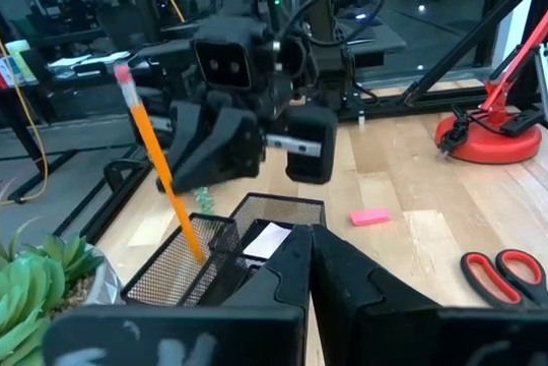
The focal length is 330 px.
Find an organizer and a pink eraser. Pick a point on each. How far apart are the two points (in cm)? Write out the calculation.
Organizer: pixel (174, 283), depth ≈ 30.6 cm
Pink eraser: pixel (371, 217), depth ≈ 42.2 cm
Difference across the image ≈ 22.4 cm
Depth difference = 42.2 - 30.6 = 11.6 cm
Straight-line distance = √(difference across the image² + depth difference²) = √(22.4² + 11.6²) = 25.2 cm
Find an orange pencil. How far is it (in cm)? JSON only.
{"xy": [124, 76], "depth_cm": 18.7}
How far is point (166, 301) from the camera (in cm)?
29.8
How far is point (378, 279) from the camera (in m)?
0.069
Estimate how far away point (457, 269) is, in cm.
34.1
